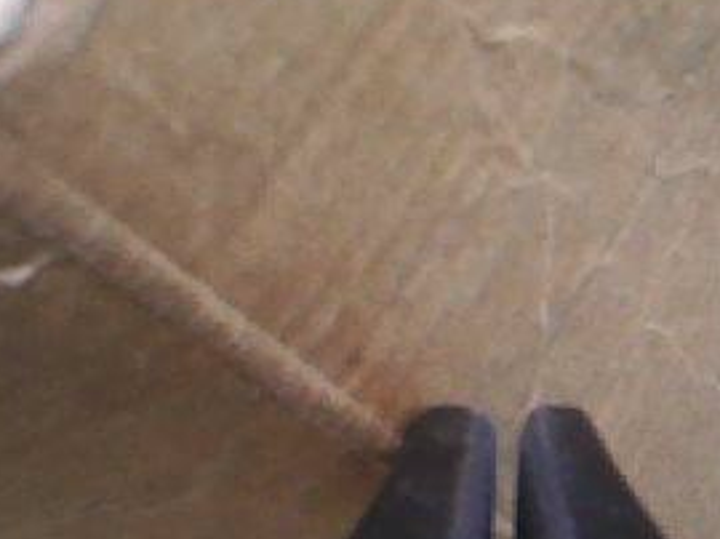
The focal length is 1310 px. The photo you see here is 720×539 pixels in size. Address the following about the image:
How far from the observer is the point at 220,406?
4.18 inches

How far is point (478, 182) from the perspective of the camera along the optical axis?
118mm

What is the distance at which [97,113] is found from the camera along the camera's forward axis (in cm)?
8.6

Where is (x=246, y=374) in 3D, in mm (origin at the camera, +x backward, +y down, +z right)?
(-104, 8, -9)

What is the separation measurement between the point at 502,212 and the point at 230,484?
34 mm

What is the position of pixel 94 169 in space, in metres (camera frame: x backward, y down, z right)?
(-0.087, -0.007, -0.017)

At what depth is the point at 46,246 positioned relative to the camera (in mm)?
88

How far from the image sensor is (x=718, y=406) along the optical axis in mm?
178

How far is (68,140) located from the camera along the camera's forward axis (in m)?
0.085

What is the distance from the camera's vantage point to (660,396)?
6.38 inches

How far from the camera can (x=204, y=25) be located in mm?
90

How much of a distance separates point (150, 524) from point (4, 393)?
0.080 feet

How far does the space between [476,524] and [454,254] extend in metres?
0.028

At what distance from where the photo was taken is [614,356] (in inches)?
5.87

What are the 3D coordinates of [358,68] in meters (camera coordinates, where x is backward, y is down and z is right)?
(-0.102, -0.016, 0.000)

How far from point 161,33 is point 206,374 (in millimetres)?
28

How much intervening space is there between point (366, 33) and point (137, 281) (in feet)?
0.084
